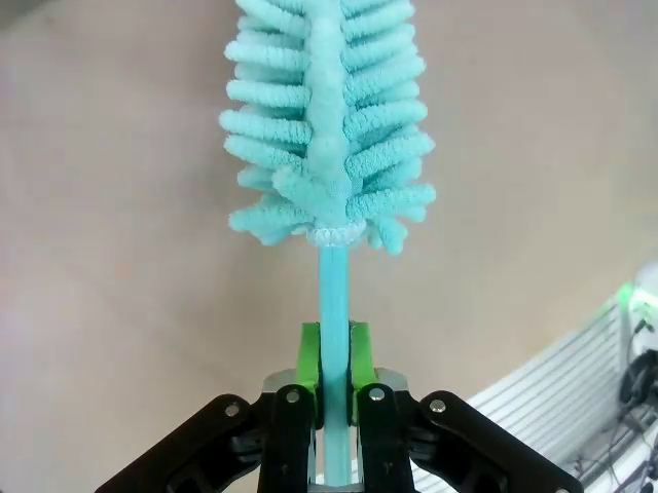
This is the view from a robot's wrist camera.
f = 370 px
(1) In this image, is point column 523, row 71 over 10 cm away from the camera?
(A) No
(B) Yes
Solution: B
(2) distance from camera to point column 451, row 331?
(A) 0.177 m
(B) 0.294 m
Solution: B
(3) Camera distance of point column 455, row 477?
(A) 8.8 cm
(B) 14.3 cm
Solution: A
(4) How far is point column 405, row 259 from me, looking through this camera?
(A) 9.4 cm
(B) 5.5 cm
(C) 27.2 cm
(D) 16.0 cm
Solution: C
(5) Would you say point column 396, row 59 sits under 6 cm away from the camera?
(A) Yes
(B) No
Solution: B
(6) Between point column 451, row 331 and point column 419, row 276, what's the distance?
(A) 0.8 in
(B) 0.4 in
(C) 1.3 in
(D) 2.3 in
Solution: D
